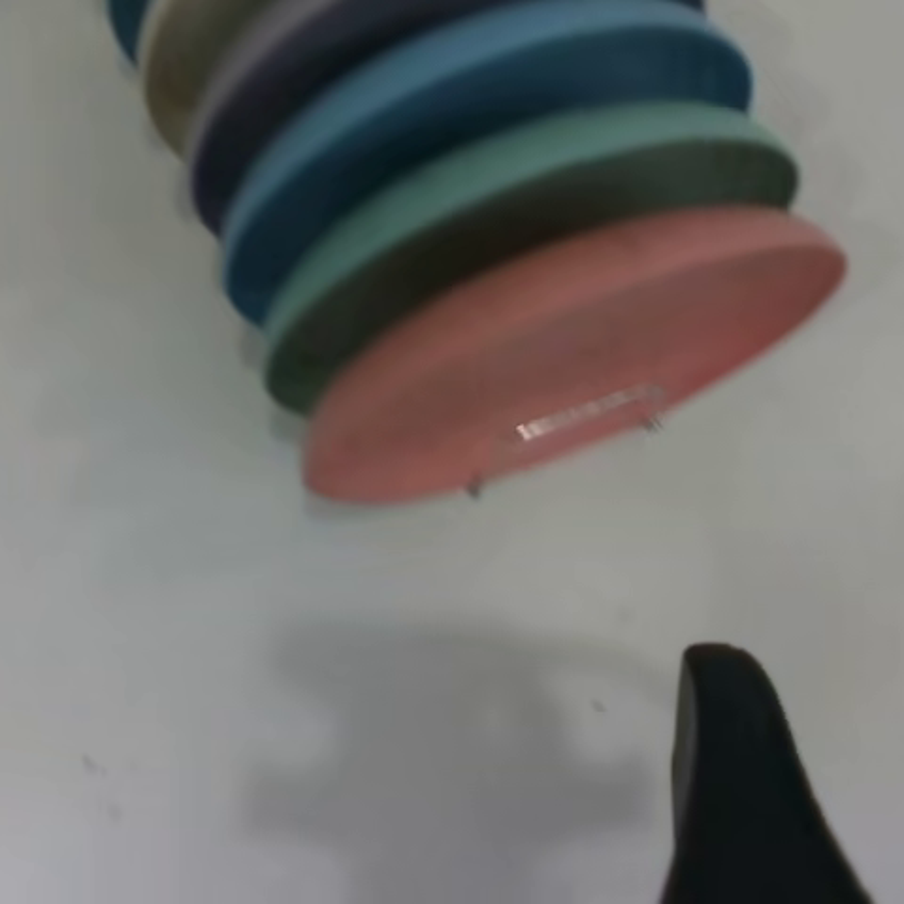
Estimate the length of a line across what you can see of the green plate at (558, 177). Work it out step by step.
Real span ≈ 16.2 cm
Opposite edges: (267, 330), (752, 122)
Span in pixels = √((752 − 267)² + (330 − 122)²) = 528 px
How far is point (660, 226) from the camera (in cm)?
31.6
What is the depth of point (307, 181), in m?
0.338
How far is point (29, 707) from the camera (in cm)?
49.3
